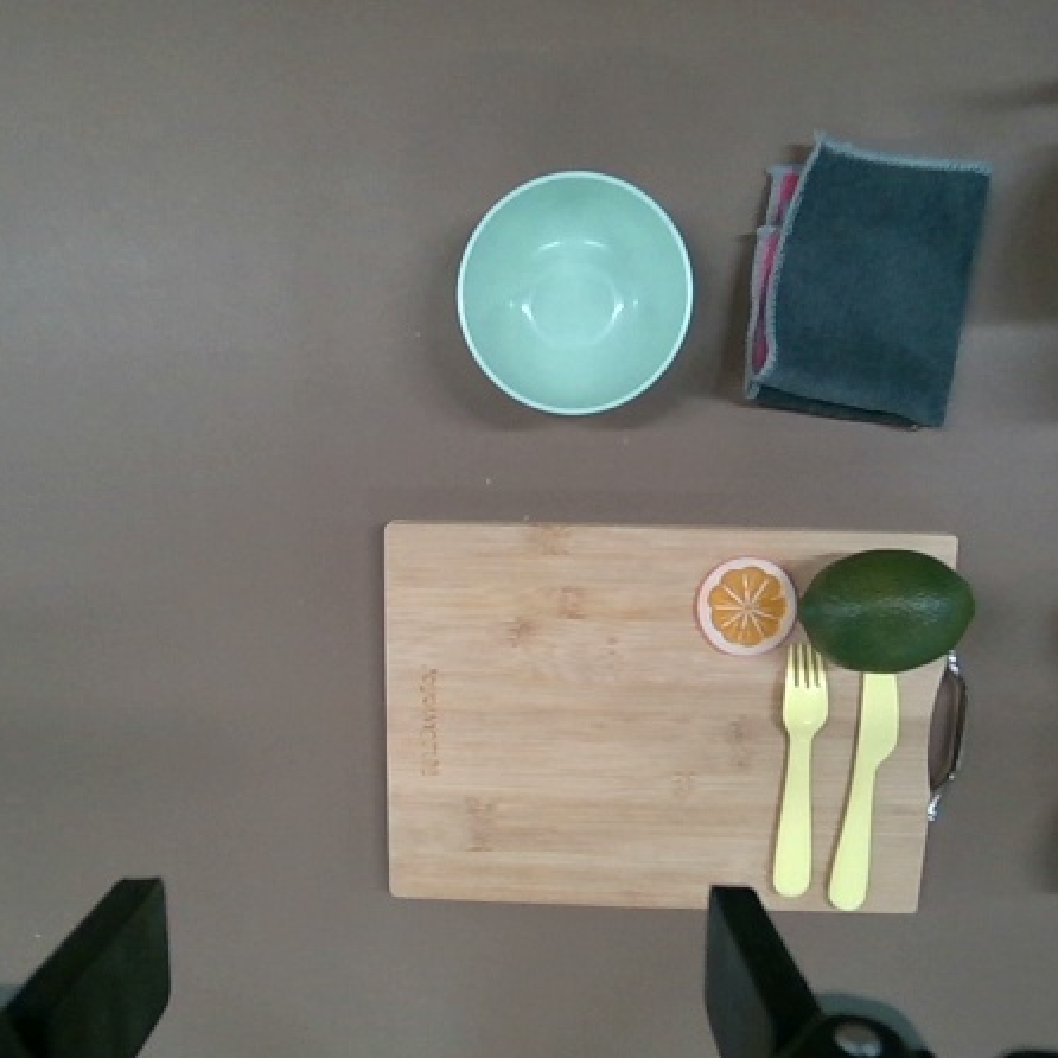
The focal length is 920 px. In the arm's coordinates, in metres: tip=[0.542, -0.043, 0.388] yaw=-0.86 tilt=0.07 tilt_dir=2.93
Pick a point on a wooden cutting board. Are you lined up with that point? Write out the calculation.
Wooden cutting board: at (582, 757)
Going straight down, the gripper lands at: (519, 570)
Error right in the picture ~ 0.037 m
Error up in the picture ~ -0.116 m
Picture right, in the arm's axes = (cos(yaw), sin(yaw)) = (cos(-0.86), sin(-0.86)) = (0.652, -0.758)
Picture up, in the arm's axes = (-sin(yaw), cos(yaw)) = (0.758, 0.652)
Move = error right * picture right + error up * picture up = 0.037 * (0.652, -0.758) + (-0.116) * (0.758, 0.652) = (-0.064, -0.104) m
New position = tip + move = (0.542, -0.043) + (-0.064, -0.104) = (0.478, -0.147) m
Length of the move = sqrt((-0.064)**2 + (-0.104)**2) = 0.122 m
Lined up (within 0.02 m)? 0.122 >= 0.02, so no
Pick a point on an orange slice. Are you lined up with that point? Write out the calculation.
Orange slice: at (746, 603)
Going straight down, the gripper lands at: (519, 570)
Error right in the picture ~ 0.132 m
Error up in the picture ~ -0.020 m
Picture right, in the arm's axes = (cos(yaw), sin(yaw)) = (cos(-0.86), sin(-0.86)) = (0.652, -0.758)
Picture up, in the arm's axes = (-sin(yaw), cos(yaw)) = (0.758, 0.652)
Move = error right * picture right + error up * picture up = 0.132 * (0.652, -0.758) + (-0.020) * (0.758, 0.652) = (0.071, -0.113) m
New position = tip + move = (0.542, -0.043) + (0.071, -0.113) = (0.613, -0.156) m
Length of the move = sqrt(0.071**2 + (-0.113)**2) = 0.133 m
Lined up (within 0.02 m)? 0.133 >= 0.02, so no
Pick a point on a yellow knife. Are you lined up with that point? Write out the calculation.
Yellow knife: at (876, 705)
Going straight down, the gripper lands at: (519, 570)
Error right in the picture ~ 0.210 m
Error up in the picture ~ -0.082 m
Picture right, in the arm's axes = (cos(yaw), sin(yaw)) = (cos(-0.86), sin(-0.86)) = (0.652, -0.758)
Picture up, in the arm's axes = (-sin(yaw), cos(yaw)) = (0.758, 0.652)
Move = error right * picture right + error up * picture up = 0.210 * (0.652, -0.758) + (-0.082) * (0.758, 0.652) = (0.075, -0.213) m
New position = tip + move = (0.542, -0.043) + (0.075, -0.213) = (0.617, -0.256) m
Length of the move = sqrt(0.075**2 + (-0.213)**2) = 0.226 m
Lined up (within 0.02 m)? 0.226 >= 0.02, so no
